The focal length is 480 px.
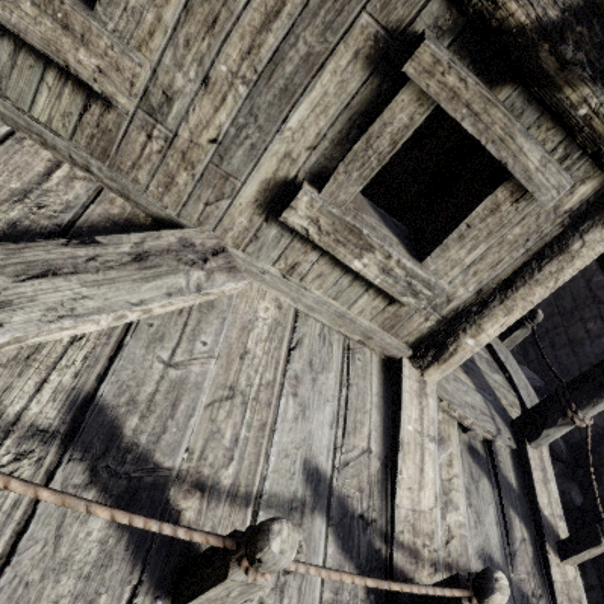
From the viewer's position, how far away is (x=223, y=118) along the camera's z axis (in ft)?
10.0

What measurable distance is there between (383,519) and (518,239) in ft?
7.31

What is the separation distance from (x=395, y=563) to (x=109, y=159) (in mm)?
3180

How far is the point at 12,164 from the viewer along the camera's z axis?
3029 millimetres

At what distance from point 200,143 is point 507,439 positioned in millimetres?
4295

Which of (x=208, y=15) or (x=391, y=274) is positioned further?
(x=391, y=274)

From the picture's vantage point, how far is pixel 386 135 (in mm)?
2930

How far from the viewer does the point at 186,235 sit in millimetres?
3365

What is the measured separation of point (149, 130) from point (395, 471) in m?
2.83

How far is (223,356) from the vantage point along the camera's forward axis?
3185mm

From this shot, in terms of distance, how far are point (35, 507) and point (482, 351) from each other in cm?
520

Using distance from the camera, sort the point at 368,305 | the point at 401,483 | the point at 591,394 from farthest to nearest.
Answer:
1. the point at 591,394
2. the point at 368,305
3. the point at 401,483

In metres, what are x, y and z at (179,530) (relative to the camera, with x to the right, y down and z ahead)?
(-0.45, 0.87, 1.89)

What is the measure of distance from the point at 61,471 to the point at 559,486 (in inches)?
378

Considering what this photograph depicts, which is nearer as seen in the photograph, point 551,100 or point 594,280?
point 551,100

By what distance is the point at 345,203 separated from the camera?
3.28 meters

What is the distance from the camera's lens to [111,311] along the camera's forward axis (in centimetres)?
272

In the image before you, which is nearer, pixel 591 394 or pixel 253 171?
pixel 253 171

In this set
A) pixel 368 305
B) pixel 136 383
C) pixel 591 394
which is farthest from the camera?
pixel 591 394

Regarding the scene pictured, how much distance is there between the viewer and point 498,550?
409 cm

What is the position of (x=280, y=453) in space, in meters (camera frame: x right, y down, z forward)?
(-0.12, 0.96, 3.05)

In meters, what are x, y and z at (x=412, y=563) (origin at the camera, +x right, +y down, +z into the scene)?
(0.76, 1.80, 3.15)

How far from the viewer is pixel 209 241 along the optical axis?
3.46 meters
